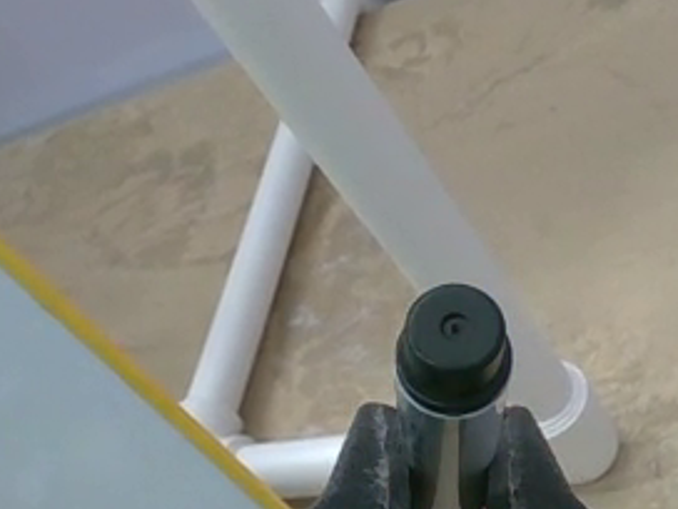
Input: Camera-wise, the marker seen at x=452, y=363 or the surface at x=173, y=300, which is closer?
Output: The marker seen at x=452, y=363, by the look of it.
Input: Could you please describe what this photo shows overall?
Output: The view looks down past dark gripper fingers holding a cylindrical object with a dark cap, which looks like a marker. Below are white tubes, one of them thick and slanting across the view, above a tan, mottled floor. At the lower left is the corner of a pale surface with a yellow edge, and a bluish-purple area fills the upper left.
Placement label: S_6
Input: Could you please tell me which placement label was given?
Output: The label is S_6.
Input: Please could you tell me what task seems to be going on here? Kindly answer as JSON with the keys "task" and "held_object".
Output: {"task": "holding or moving an object with a gripper", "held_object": "capped cylinder that looks like a marker"}
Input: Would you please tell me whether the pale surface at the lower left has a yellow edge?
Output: Yes, it has a yellow edge.
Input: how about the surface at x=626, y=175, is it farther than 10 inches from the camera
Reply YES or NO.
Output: YES.
